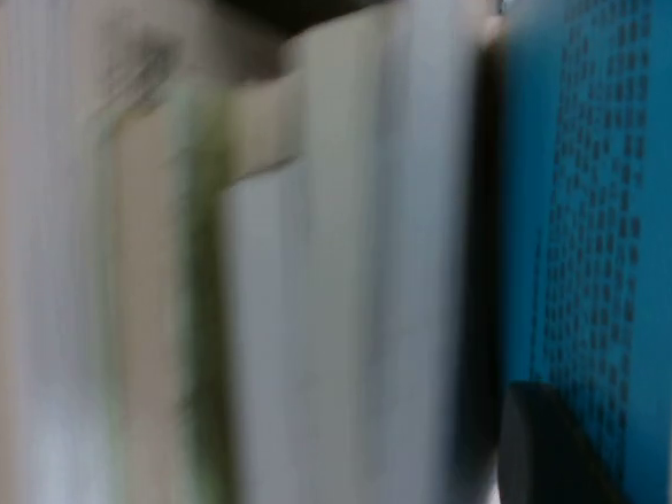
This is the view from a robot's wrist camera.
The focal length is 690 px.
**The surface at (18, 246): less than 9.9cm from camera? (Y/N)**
N

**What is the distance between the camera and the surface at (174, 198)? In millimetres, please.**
roughly 166mm

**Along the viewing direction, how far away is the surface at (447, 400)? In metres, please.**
roughly 0.135m

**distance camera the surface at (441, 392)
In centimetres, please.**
roughly 13.3cm

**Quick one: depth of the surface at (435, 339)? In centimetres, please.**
roughly 13.2cm

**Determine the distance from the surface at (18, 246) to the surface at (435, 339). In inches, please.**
roughly 4.4in

